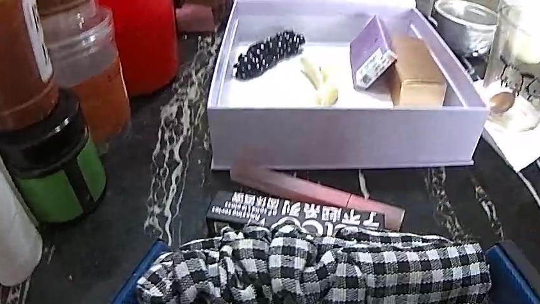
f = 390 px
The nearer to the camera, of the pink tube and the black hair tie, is the pink tube.
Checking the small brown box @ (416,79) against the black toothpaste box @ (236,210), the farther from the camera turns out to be the small brown box.
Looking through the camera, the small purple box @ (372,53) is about 39.6 cm away.
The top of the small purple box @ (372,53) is 5.0 cm above the table.
